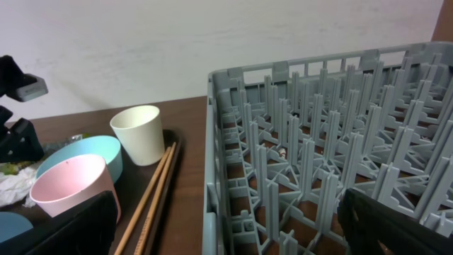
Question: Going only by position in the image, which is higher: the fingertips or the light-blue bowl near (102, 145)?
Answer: The light-blue bowl near (102, 145).

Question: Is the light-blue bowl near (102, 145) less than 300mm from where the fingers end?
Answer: No.

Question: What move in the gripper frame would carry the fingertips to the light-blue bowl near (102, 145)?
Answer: Left by 208mm, down by 119mm and forward by 266mm.

